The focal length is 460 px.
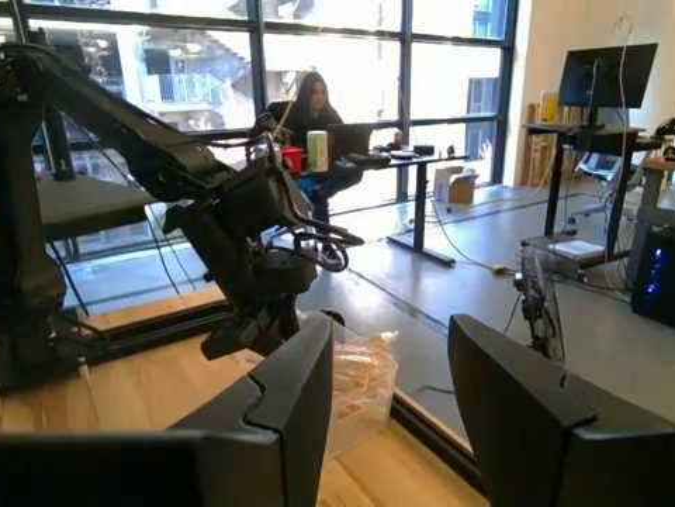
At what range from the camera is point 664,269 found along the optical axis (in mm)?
2368

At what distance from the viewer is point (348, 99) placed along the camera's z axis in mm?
4050

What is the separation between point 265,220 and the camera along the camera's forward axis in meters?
0.454

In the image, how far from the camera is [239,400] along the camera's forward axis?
0.065 meters

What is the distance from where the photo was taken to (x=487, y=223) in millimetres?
4199

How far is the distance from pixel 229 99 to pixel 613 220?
2.959 metres

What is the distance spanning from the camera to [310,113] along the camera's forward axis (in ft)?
9.039

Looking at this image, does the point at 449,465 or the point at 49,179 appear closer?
the point at 449,465

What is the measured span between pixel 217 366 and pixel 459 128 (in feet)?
15.496

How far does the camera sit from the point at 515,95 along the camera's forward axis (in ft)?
16.228

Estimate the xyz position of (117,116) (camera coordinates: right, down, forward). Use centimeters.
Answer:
(-22.8, -14.2, 47.8)

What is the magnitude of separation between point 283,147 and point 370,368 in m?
2.152

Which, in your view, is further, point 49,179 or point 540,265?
point 540,265

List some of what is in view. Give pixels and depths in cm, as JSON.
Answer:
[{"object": "person", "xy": [312, 106], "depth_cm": 276.4}]

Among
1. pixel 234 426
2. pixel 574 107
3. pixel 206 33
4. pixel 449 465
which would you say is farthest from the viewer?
pixel 206 33

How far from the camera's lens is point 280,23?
3627mm

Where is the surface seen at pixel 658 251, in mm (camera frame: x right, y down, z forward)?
(1738, -11, 2376)

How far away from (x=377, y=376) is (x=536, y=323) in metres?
1.568
